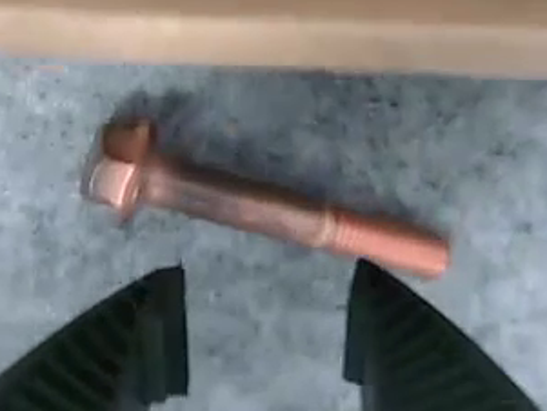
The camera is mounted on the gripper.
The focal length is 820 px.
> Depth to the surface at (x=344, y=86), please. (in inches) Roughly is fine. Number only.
6
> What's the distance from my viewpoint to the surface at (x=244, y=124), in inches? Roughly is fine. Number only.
6
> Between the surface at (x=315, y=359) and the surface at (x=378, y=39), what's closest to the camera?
surface at (x=378, y=39)
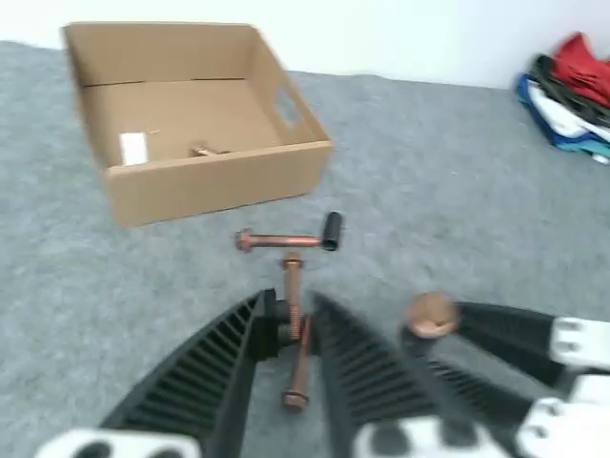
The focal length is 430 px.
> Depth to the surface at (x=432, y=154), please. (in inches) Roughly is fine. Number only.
21
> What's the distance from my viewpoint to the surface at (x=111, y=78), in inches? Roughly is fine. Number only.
17
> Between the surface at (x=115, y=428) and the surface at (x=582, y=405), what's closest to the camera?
surface at (x=115, y=428)
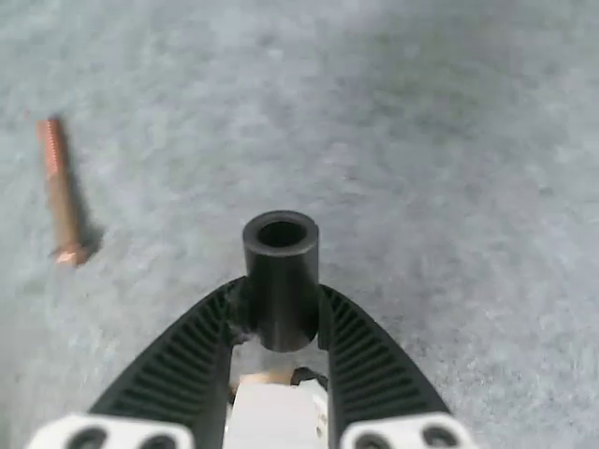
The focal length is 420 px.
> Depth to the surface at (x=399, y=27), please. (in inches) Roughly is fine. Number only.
8
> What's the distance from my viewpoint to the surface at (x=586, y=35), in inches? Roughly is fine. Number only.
8
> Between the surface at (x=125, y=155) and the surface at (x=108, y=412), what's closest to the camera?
surface at (x=108, y=412)
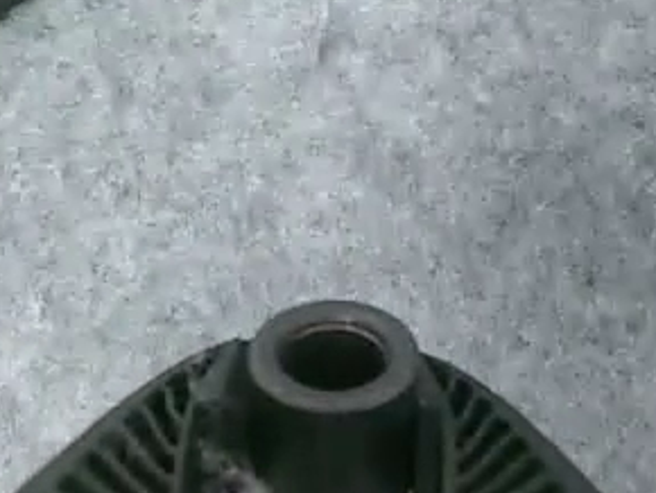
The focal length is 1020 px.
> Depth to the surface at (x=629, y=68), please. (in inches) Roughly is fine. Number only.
9
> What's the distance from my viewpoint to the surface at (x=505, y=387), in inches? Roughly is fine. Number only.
9
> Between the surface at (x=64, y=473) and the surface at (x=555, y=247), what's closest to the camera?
surface at (x=64, y=473)
